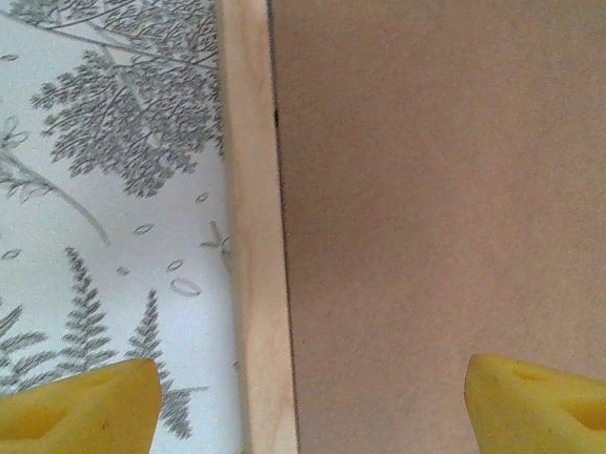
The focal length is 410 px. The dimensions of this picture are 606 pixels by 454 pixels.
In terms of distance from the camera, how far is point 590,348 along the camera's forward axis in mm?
182

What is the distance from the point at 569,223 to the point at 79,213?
0.194 meters

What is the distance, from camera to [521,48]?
168mm

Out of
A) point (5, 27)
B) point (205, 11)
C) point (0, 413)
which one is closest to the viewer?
point (0, 413)

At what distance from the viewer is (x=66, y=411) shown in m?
0.070

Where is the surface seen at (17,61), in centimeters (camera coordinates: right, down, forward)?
(-8.7, -5.0, 12.3)

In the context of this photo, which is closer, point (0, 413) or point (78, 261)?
point (0, 413)

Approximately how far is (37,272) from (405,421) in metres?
0.134

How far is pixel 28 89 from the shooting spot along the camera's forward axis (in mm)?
124

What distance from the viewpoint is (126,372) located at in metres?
0.082

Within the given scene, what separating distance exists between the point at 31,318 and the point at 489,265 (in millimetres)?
161

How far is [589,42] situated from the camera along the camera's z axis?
0.594 ft

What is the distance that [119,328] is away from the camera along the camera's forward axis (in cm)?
12.9

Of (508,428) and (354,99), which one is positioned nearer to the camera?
(508,428)

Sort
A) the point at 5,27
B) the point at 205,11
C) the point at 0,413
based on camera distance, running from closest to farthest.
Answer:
the point at 0,413, the point at 5,27, the point at 205,11

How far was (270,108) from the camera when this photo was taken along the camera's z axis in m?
0.127

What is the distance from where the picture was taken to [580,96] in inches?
7.08

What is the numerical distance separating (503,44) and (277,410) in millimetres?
164

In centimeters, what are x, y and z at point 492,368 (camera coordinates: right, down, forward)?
(3.8, 2.8, 8.1)

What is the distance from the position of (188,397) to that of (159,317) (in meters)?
0.028

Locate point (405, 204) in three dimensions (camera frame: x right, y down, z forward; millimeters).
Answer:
(38, -8, 151)

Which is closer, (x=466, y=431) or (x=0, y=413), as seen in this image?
(x=0, y=413)
